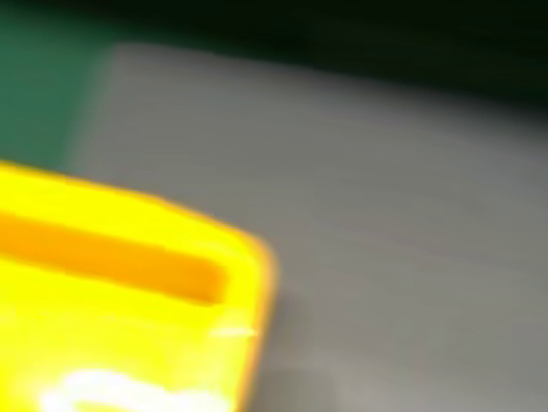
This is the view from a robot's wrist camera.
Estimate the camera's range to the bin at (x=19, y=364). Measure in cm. Looks like 18.7cm.
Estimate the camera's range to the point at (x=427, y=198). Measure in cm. Looks like 22.2cm.
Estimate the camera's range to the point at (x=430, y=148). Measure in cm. Looks like 23.1cm.
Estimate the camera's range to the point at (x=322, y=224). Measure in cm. Looks like 21.7cm.
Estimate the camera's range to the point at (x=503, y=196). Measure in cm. Looks like 22.2cm.
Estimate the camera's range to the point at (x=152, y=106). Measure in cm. Looks like 23.9cm.
